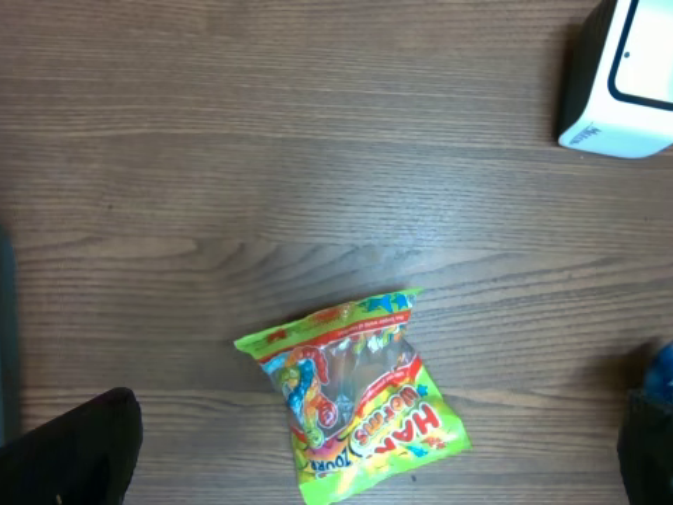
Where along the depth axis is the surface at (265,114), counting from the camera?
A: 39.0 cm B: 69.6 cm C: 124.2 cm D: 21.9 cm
A: 39.0 cm
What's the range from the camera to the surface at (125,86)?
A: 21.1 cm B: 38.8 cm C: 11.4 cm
B: 38.8 cm
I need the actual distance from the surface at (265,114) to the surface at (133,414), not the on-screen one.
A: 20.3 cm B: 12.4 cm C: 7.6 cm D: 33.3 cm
D: 33.3 cm
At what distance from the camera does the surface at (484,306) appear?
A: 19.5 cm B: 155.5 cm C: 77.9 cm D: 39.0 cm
D: 39.0 cm
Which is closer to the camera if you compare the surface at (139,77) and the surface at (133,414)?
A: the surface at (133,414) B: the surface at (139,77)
A: the surface at (133,414)
